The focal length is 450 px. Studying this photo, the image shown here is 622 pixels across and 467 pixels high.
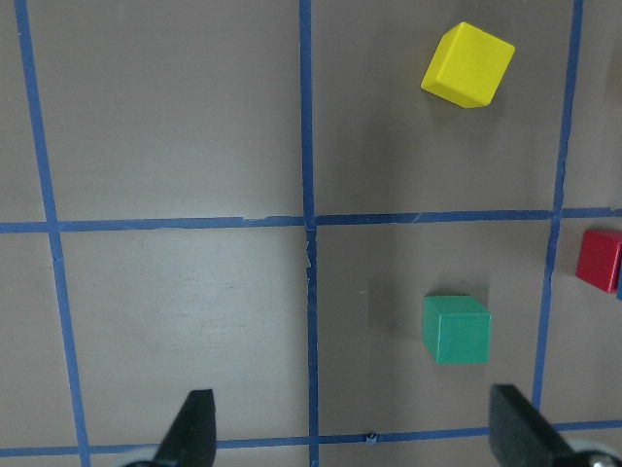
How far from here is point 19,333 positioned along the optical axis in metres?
0.44

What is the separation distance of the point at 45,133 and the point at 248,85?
0.608ft

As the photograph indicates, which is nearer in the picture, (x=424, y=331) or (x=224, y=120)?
(x=224, y=120)

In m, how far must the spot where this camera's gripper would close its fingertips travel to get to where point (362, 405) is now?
0.34

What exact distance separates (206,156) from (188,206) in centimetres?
5.0

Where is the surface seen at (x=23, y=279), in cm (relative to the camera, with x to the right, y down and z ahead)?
(-27.5, 4.2, 42.6)

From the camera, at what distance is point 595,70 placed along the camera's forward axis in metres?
0.41

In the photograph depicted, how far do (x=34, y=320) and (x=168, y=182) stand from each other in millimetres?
191

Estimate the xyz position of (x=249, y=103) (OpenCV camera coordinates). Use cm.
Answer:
(-5.7, -11.7, 40.2)

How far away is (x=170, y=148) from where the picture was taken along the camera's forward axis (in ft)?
1.33

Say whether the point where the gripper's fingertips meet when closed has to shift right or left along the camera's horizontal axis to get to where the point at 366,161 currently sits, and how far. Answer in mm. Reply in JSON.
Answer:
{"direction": "right", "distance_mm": 37}

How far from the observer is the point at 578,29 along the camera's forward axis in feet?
1.32

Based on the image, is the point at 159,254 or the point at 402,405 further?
the point at 402,405

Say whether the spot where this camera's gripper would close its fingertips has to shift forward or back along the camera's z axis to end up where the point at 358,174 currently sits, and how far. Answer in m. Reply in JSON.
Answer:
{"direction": "forward", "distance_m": 0.261}

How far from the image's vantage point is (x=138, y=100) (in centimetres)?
39.7

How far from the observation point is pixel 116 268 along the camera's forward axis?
429 millimetres

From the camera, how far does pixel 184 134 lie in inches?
15.94

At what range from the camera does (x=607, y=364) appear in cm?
47.9

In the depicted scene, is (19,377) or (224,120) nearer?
(224,120)

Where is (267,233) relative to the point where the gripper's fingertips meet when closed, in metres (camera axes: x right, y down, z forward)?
(-0.056, -0.059, 0.269)

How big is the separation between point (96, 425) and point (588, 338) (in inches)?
20.44

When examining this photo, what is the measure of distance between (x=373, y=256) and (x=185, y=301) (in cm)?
18.9

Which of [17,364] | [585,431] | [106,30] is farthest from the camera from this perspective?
[585,431]

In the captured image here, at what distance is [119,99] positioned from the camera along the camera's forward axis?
0.40m

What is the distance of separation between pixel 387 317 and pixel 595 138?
261mm

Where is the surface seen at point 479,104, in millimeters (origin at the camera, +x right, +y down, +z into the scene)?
(138, -108, 374)

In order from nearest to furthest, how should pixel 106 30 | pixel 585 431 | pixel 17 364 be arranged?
pixel 106 30 < pixel 17 364 < pixel 585 431
